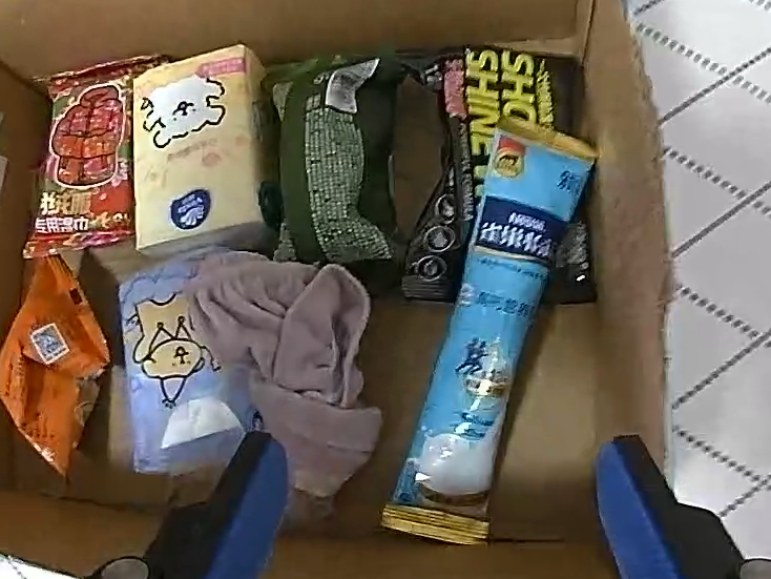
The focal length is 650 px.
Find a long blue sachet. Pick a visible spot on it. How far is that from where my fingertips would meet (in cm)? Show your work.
Where the fingertips would meet: pixel (444, 460), depth ≈ 12.9 cm
Long blue sachet: pixel (499, 325), depth ≈ 25.0 cm
Ahead = object depth - fingertip depth = 25.0 - 12.9 = 12.1 cm
Right of the fingertips ≈ 2.2 cm
Down from the fingertips ≈ -2.0 cm
Straight-line distance = √(ahead² + right² + down²) = √(12.1² + 2.2² + (-2.0)²) = 12.5 cm
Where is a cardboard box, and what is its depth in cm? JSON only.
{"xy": [636, 220], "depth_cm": 20.6}
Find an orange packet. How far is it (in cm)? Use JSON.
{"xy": [46, 356], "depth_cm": 26.4}
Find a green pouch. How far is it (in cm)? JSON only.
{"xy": [334, 166], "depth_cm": 25.9}
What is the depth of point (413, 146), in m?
0.307
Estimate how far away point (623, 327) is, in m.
0.227
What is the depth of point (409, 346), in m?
0.288
